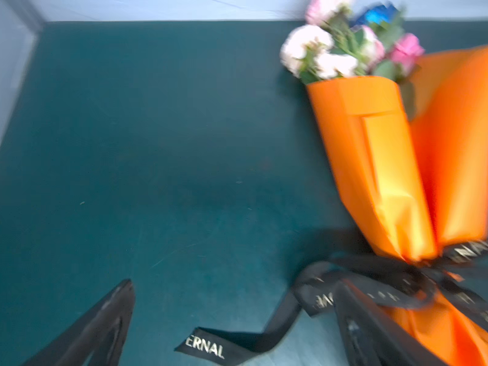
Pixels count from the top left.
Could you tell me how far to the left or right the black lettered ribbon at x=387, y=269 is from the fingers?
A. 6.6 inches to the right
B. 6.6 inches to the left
A
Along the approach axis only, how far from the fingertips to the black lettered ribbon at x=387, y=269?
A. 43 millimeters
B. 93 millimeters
B
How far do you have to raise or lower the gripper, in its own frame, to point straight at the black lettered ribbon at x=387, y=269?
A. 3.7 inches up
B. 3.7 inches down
B
